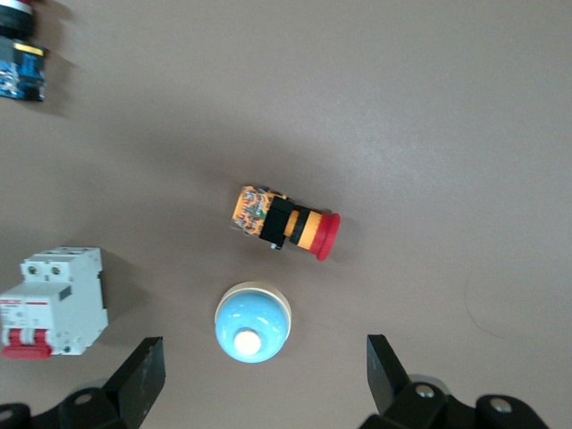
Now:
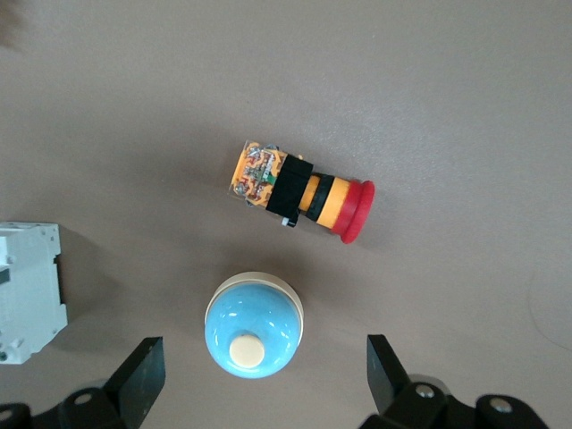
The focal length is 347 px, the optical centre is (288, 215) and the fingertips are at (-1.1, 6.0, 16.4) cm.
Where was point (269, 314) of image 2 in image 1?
[263, 314]
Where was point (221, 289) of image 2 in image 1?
[226, 295]
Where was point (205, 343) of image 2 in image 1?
[215, 337]
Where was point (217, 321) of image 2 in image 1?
[224, 320]
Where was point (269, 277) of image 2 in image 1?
[263, 286]
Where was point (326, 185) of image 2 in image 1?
[303, 218]
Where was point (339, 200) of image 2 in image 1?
[313, 229]
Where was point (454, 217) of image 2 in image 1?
[405, 237]
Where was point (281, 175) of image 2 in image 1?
[270, 212]
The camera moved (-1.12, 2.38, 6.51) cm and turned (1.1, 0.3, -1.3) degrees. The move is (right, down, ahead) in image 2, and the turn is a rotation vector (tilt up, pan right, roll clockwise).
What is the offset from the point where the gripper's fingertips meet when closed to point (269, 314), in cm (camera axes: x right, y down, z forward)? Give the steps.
Match in image 1: (263, 314)
Lens distortion: small
With the camera's turn undone = (263, 314) rotated by (-1.1, -0.3, 1.3) degrees = (259, 321)
Shift in x = 259 − 269 = -10 px
Pixels from centre = 259 − 288 = -29 px
Depth = (focal length × move right − pixels from centre × move ahead) / shift = (347 × (-1.12) − (-29) × 6.51) / (-10) = (-388.64 − (-188.79)) / (-10) = -199.85 / (-10) = 20.0 cm
Right of the camera = (x − centre x) × depth / focal length = (269 − 288) × 20.0 / 347 = -1.1 cm
Down from the camera = (y − centre y) × depth / focal length = (314 − 215) × 20.0 / 347 = 5.7 cm
Offset = (right, down, depth) − fingertips = (-1.1, 5.7, 20.0) − (-1.1, 6.0, 16.4) = (0.0, -0.3, 3.6) cm
Between the fingers? no
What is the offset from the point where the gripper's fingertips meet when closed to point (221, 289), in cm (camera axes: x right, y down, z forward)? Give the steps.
Match in image 1: (226, 295)
Lens distortion: small
With the camera's turn undone = (226, 295) rotated by (-1.1, -0.3, 1.3) degrees = (222, 301)
Shift in y = 301 − 289 = 12 px
Pixels from centre = 301 − 215 = 86 px
Depth = (focal length × move down − pixels from centre × move ahead) / shift = (347 × 2.38 − 86 × 6.51) / 12 = (825.86 − 559.86) / 12 = 266 / 12 = 22.2 cm
Right of the camera = (x − centre x) × depth / focal length = (221 − 288) × 22.2 / 347 = -4.3 cm
Down from the camera = (y − centre y) × depth / focal length = (289 − 215) × 22.2 / 347 = 4.7 cm
Offset = (right, down, depth) − fingertips = (-4.3, 4.7, 22.2) − (-1.1, 6.0, 16.4) = (-3.2, -1.3, 5.8) cm
Between the fingers? no
